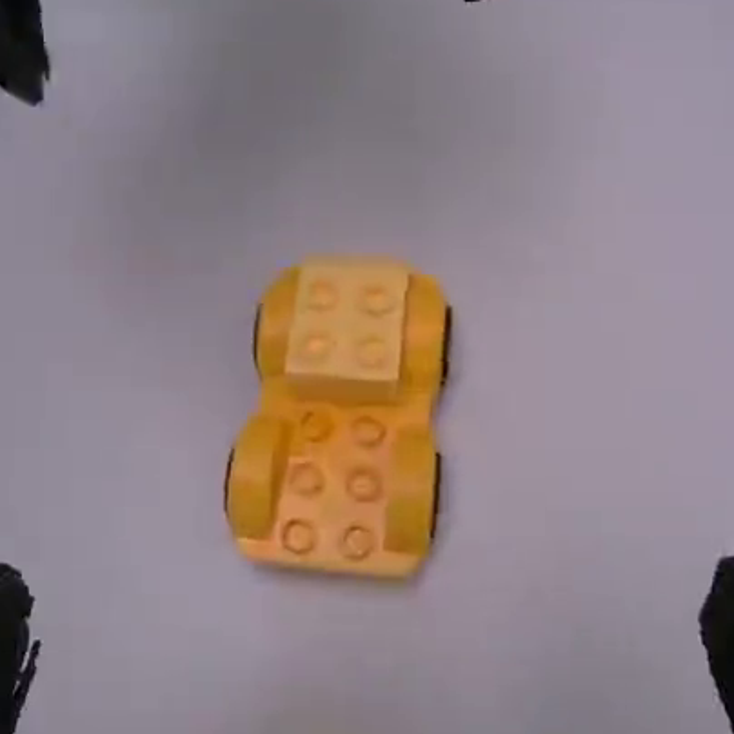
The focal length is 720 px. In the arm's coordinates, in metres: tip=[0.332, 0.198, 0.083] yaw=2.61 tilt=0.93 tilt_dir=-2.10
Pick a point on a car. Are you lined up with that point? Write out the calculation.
Car: pixel (337, 462)
Where the gripper would land if lowered straight down: (373, 657)
Offset right in the picture ≈ -0.010 m
Offset up in the picture ≈ 0.049 m
Picture right, in the arm's axes = (cos(yaw), sin(yaw)) = (cos(2.61), sin(2.61)) = (-0.862, 0.507)
Picture up, in the arm's axes = (-sin(yaw), cos(yaw)) = (-0.507, -0.862)
Move = offset right * picture right + offset up * picture up = -0.010 * (-0.862, 0.507) + 0.049 * (-0.507, -0.862) = (-0.016, -0.047) m
Target = tip + move = (0.332, 0.198) + (-0.016, -0.047) = (0.316, 0.151) m
Length of the move = sqrt((-0.016)^2 + (-0.047)^2) = 0.050 m
Lined up (within 0.02 m)? 0.050 >= 0.02, so no
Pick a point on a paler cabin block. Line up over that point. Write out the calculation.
Paler cabin block: pixel (347, 324)
Where the gripper would land if lowered straight down: (373, 657)
Offset right in the picture ≈ -0.007 m
Offset up in the picture ≈ 0.084 m
Picture right, in the arm's axes = (cos(yaw), sin(yaw)) = (cos(2.61), sin(2.61)) = (-0.862, 0.507)
Picture up, in the arm's axes = (-sin(yaw), cos(yaw)) = (-0.507, -0.862)
Move = offset right * picture right + offset up * picture up = -0.007 * (-0.862, 0.507) + 0.084 * (-0.507, -0.862) = (-0.037, -0.076) m
Target = tip + move = (0.332, 0.198) + (-0.037, -0.076) = (0.295, 0.122) m
Length of the move = sqrt((-0.037)^2 + (-0.076)^2) = 0.085 m
Already lined up (within 0.02 m)? 0.085 >= 0.02, so no
